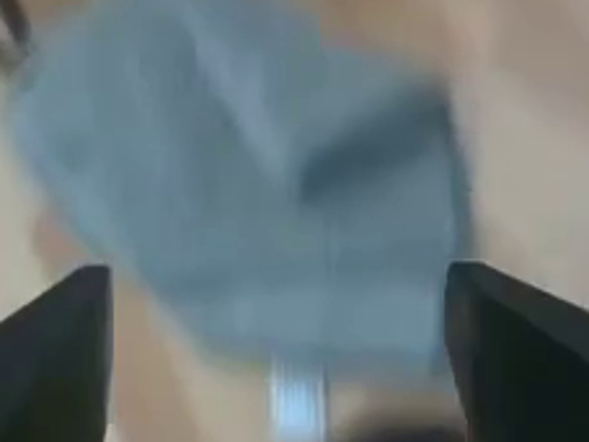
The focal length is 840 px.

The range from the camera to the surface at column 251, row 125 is 31.0 cm.
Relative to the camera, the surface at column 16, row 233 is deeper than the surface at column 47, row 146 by 5.7 cm.
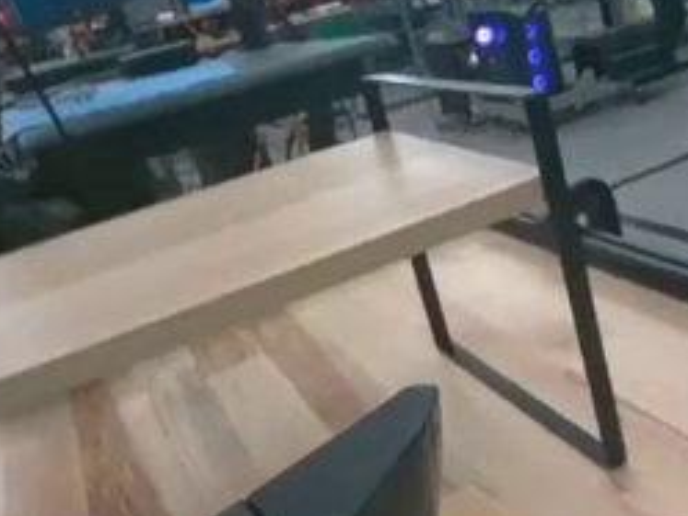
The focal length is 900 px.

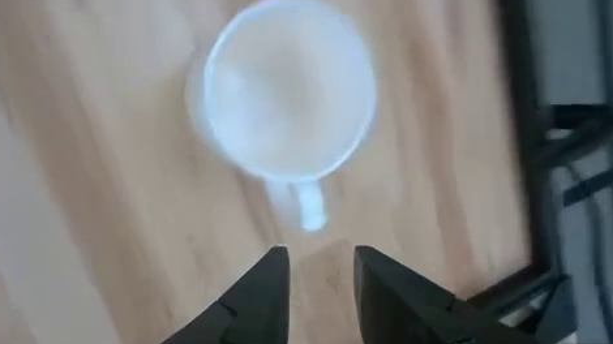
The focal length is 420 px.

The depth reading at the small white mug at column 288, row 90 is 29.1 cm.
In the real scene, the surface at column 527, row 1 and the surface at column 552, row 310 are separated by 28.2 cm, point to point.
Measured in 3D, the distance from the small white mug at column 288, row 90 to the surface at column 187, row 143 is 7.8 cm.
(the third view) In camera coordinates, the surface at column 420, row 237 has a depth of 36.2 cm.
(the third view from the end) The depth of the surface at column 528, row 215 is 29.7 cm.
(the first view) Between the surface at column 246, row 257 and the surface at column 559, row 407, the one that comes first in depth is the surface at column 559, row 407.
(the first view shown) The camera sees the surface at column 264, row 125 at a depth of 30.7 cm.
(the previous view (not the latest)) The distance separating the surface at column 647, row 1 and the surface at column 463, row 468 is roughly 435.4 cm.
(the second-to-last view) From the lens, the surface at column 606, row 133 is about 400.5 cm away.
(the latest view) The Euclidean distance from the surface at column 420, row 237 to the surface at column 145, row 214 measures 22.4 cm.
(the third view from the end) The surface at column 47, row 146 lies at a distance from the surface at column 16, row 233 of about 7.5 cm.
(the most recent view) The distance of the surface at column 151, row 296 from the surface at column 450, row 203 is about 25.3 cm.
